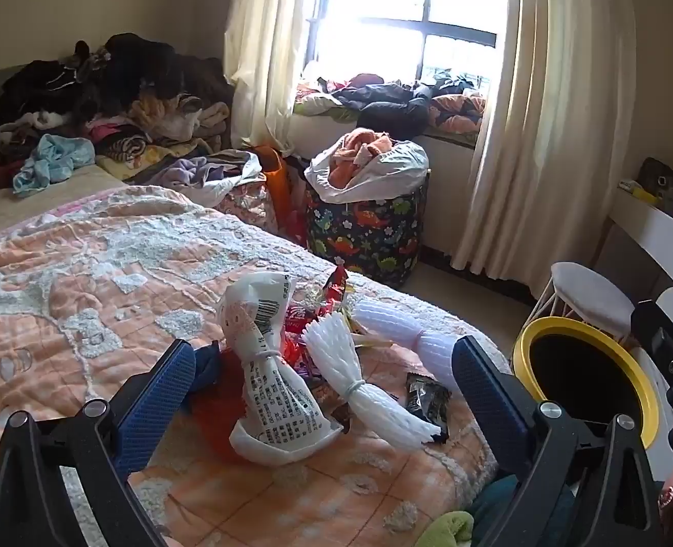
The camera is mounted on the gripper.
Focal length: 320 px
(1) Could you tell me how far apart the dinosaur-print laundry basket at <366, 235> and the bed at <64, 291> really are? Use cm. Round it. Just the number.
Solution: 103
(2) From the camera's point of view, is the black wrapper at <428, 396> more than 60cm away? (Y/N)
Solution: N
(3) For this image, is the bed at <64, 291> less than 20cm away from the camera? (Y/N)
Solution: N
(4) how far is the black wrapper at <428, 396> from the point at <130, 374> in real life
Use cm. Round it. Just the number.
Solution: 27
(5) Camera-to-point at <374, 493> range? Use cm. Round it. Just the number.
Solution: 19
(6) What's the spatial distance between the point at <351, 26> and the knotted white printed bag at <272, 383>? Use cm. Round it. Just the number.
Solution: 253
